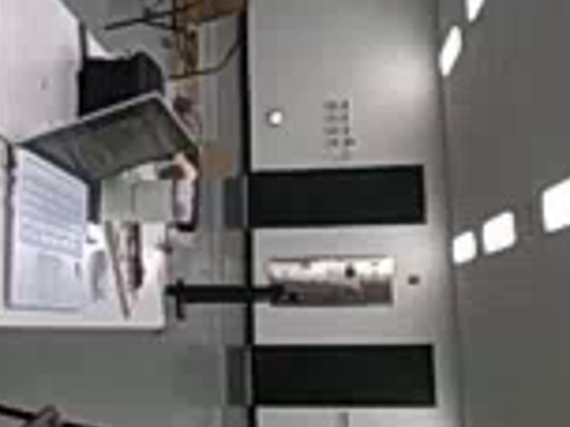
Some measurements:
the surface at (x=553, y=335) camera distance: 5.69 m.
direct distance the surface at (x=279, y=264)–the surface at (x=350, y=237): 0.76 m.
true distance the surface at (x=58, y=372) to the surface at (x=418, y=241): 5.34 m.
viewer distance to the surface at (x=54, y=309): 1.35 m.
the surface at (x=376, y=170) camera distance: 8.26 m.
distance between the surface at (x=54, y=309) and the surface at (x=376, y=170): 7.05 m.
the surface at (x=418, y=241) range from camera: 8.25 m.
